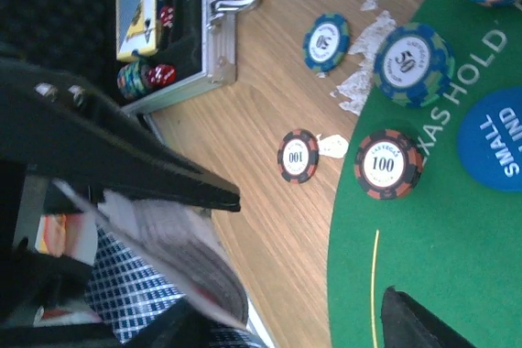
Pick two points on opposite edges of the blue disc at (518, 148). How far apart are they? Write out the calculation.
Real size ≈ 4.8 cm
Opposite edges: (518, 86), (518, 190)
Size in the image = 190 − 86 = 104 px
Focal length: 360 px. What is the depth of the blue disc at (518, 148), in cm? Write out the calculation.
Depth = focal length × real size / size in the image = 360 × 4.8 / 104 = 16.6 cm
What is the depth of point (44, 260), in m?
0.144
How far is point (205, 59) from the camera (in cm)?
29.8
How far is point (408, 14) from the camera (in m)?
0.205
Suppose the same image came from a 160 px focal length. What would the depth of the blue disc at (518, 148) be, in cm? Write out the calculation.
Depth = focal length × real size / size in the image = 160 × 4.8 / 104 = 7.4 cm
